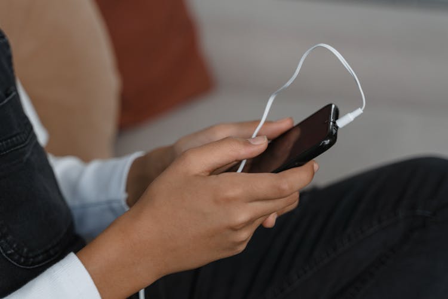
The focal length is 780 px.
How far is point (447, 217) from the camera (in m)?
0.736
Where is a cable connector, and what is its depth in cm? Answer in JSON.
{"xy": [349, 118], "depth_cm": 63.2}
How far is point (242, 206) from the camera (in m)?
0.594
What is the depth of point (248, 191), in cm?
58.8
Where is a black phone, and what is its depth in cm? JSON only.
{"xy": [298, 143], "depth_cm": 63.3}
